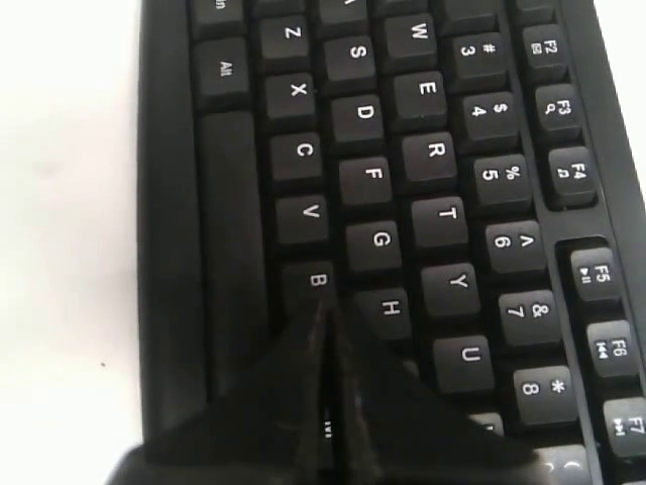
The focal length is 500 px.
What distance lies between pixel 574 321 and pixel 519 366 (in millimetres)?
19

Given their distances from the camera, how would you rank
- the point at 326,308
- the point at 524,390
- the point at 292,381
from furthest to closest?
the point at 524,390, the point at 326,308, the point at 292,381

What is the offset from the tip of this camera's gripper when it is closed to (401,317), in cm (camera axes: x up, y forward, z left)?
(0.8, 1.6, -2.0)

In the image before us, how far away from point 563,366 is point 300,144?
93 mm

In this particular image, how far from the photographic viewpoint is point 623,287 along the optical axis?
0.137m

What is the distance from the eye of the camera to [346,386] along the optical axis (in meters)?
0.077

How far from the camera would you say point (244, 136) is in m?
0.149

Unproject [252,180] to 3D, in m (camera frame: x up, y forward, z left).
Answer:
(0.012, 0.146, 0.020)

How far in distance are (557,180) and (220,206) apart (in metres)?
0.096

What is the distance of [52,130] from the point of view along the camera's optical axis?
172mm

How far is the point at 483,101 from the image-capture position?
0.147m

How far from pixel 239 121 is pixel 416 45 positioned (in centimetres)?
5.8

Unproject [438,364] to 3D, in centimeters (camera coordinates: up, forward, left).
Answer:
(-3.7, 13.2, -3.1)

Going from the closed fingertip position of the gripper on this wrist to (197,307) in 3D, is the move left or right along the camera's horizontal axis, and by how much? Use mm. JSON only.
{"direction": "left", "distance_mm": 37}

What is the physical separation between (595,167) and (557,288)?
37mm

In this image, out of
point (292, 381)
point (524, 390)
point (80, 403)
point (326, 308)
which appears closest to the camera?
point (292, 381)

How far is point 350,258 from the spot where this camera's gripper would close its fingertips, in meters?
0.031

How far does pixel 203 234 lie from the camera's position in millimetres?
147

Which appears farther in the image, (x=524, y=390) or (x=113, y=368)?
(x=113, y=368)

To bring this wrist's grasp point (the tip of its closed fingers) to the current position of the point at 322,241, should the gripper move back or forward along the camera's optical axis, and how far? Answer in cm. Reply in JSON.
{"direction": "forward", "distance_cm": 2.1}

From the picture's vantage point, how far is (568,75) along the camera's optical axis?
150 millimetres

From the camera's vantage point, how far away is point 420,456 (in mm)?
54

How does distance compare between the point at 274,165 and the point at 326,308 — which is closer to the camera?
the point at 326,308

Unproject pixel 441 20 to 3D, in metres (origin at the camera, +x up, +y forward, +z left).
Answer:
(0.062, 0.155, -0.037)

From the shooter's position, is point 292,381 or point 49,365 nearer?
point 292,381

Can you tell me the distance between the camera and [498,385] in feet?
0.431

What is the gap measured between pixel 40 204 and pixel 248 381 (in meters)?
0.125
